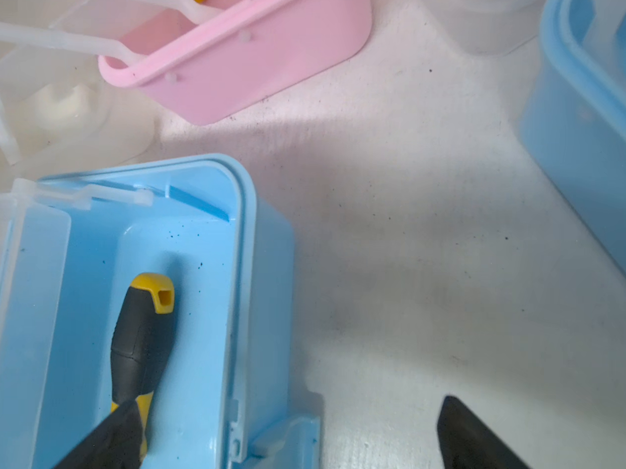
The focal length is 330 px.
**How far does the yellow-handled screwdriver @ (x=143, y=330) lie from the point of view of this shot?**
Depth: 0.182 m.

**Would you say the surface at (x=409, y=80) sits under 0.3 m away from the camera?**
Yes.

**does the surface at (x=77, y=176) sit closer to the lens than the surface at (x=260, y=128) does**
Yes.

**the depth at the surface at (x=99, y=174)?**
About 0.160 m.

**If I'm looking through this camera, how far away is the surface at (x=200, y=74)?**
The depth is 0.183 m.

